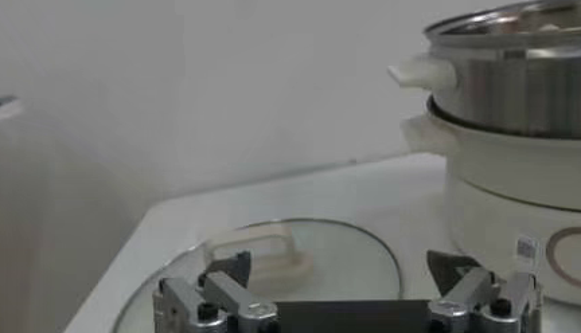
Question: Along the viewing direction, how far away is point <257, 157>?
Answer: 74.6 cm

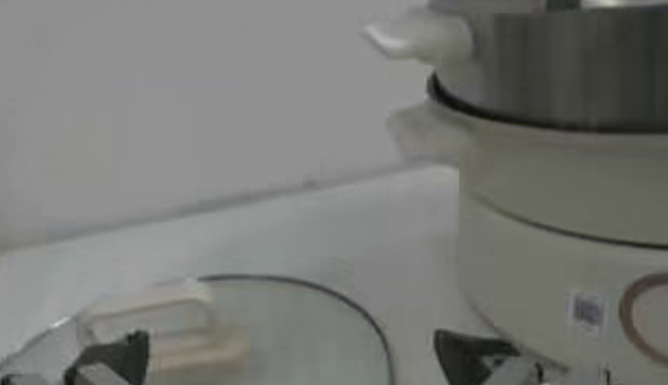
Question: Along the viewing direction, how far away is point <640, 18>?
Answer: 31.0 cm

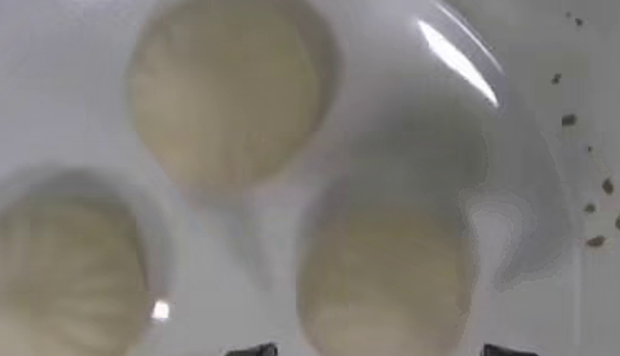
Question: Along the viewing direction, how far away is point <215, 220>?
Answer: 25.9 cm

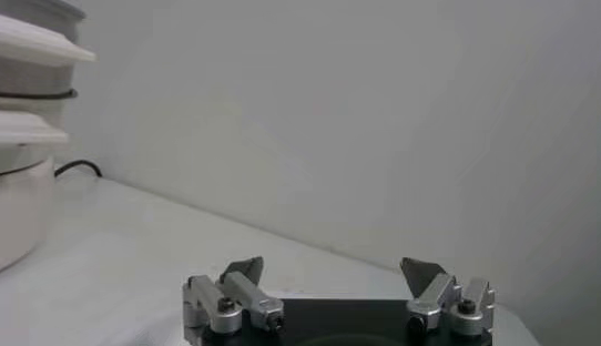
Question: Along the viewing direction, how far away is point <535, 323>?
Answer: 49.2 cm

